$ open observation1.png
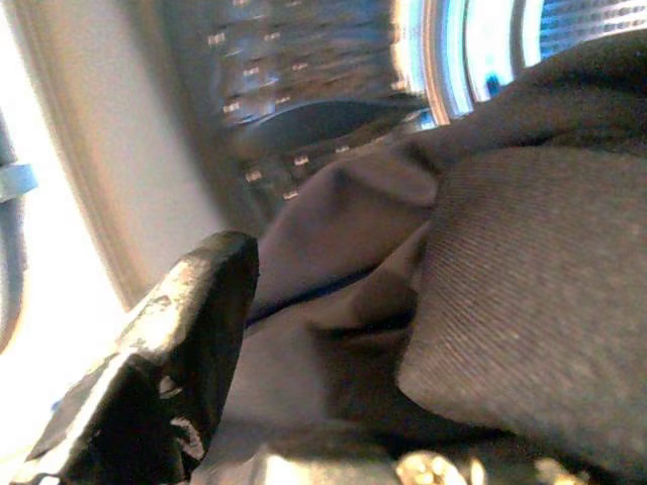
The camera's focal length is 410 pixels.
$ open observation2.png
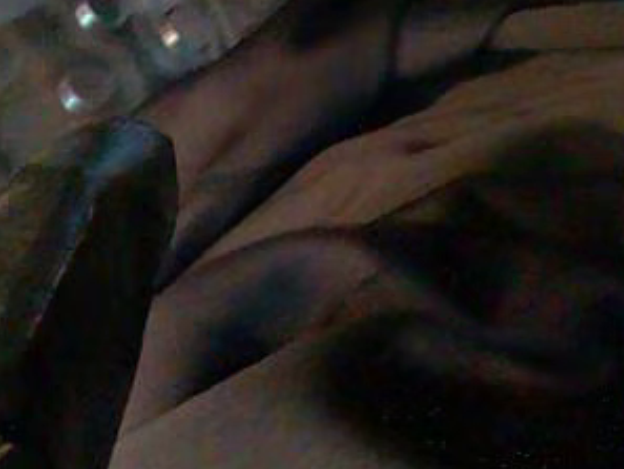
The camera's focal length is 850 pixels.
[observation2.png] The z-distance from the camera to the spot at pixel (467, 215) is 6.2 inches.
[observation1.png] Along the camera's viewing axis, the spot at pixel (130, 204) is 9.0 inches out.
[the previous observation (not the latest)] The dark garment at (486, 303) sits 2.3 inches from the camera.
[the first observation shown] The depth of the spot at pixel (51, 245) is 8.2 inches.
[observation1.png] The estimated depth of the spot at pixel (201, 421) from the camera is 2.6 inches.
